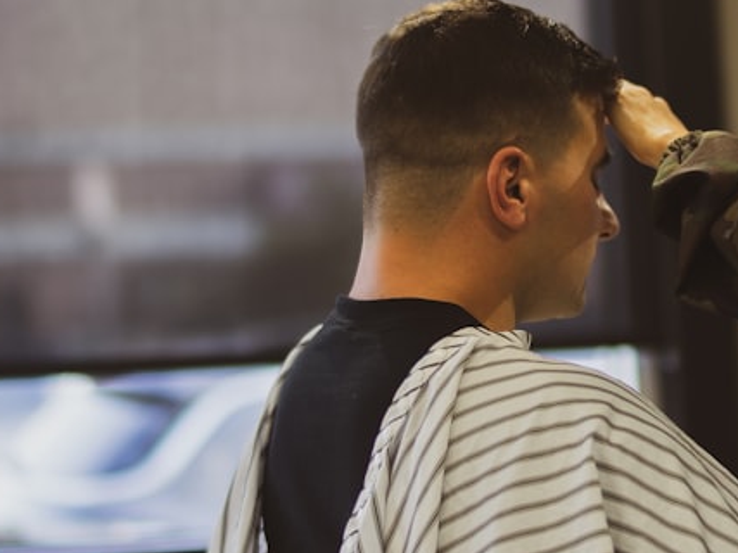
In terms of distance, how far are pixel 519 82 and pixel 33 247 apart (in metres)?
1.82

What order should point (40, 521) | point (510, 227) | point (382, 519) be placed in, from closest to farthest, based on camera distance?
point (382, 519) → point (510, 227) → point (40, 521)

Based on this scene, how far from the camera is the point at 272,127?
325 centimetres

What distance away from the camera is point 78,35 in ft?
10.5

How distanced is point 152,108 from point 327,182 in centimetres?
39

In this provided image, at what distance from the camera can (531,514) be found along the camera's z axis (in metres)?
1.20

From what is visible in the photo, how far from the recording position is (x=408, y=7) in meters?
3.32

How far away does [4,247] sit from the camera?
3.15 m

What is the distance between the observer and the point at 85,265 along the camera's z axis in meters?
3.18

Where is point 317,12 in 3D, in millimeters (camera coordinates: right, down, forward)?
(-109, -561, 3280)

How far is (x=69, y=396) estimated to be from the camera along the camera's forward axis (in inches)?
125

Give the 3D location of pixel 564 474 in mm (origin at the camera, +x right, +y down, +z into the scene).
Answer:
(155, 157, 1211)

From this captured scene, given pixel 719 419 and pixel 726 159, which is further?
pixel 719 419

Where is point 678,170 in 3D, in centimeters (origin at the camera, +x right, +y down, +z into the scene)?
(26, -9, 129)

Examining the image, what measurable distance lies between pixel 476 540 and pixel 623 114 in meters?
0.53

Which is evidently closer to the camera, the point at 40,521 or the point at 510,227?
the point at 510,227

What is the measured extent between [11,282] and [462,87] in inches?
71.5

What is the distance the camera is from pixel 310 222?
3.24m

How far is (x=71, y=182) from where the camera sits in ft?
10.5

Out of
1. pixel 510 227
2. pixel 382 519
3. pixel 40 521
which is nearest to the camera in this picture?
pixel 382 519

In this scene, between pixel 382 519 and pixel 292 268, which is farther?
pixel 292 268

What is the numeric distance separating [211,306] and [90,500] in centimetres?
46

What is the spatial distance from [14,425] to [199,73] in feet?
2.64
